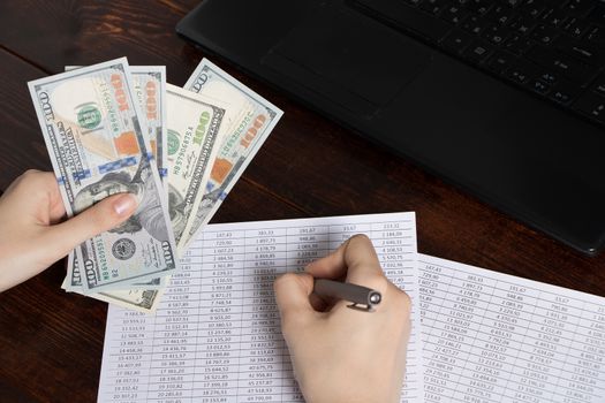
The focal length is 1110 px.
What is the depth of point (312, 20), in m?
0.845
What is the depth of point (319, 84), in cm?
82.0
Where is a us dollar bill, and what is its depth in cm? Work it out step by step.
Location: (104, 170)
Edge pixels: (76, 71), (138, 281)
Apparent size = √((138 - 76)² + (281 - 71)²) = 219 px
Actual size ≈ 16.1 cm
Distance = focal length · actual size / apparent size = 1110 · 16.1 / 219 = 81.6 cm
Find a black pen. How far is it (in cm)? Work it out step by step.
Location: (348, 294)
Edge pixels: (314, 283), (379, 302)
Apparent size = √((379 - 314)² + (302 - 283)²) = 68 px
Actual size ≈ 4.3 cm
Distance = focal length · actual size / apparent size = 1110 · 4.3 / 68 = 70.2 cm
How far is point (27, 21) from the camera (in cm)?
89.1
